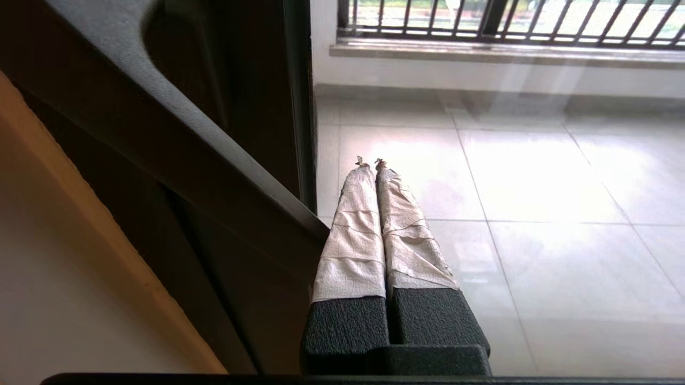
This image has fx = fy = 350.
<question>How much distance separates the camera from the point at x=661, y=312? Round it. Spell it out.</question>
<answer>one hundred twenty centimetres</answer>
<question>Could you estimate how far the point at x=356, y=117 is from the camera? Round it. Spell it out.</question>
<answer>one hundred eighty-three centimetres</answer>
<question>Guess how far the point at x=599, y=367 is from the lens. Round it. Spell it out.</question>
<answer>one hundred nine centimetres</answer>
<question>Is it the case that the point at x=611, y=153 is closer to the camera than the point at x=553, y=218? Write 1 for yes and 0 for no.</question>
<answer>0</answer>
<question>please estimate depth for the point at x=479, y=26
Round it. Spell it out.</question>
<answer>one hundred ninety-two centimetres</answer>
